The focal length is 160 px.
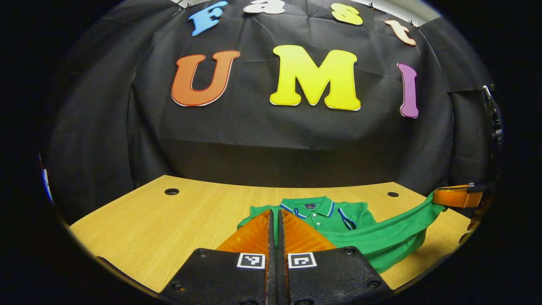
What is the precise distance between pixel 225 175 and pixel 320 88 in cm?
50.5

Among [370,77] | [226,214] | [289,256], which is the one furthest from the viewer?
[370,77]

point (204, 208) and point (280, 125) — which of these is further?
point (280, 125)

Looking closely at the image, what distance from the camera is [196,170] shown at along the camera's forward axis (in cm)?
56.8

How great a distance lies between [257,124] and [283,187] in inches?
10.95

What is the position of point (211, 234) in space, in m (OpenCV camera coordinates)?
(-0.127, 0.197, 0.272)

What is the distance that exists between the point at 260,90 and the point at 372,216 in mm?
579

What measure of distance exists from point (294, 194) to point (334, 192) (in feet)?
0.480

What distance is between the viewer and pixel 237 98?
0.531 m

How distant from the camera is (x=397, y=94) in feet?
1.488

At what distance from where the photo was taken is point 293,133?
525mm

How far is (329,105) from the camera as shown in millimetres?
503

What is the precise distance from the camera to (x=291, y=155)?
53.7 centimetres

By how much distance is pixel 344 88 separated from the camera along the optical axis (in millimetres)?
489

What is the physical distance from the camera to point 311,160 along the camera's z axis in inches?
21.25

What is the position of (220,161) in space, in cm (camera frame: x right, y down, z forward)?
(-18.8, 4.0, 55.5)

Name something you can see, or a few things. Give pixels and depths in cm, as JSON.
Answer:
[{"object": "green polo shirt", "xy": [352, 234], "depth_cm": 25.0}, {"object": "wooden table", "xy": [161, 221], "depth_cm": 27.2}]

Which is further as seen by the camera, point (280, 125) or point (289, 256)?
point (280, 125)
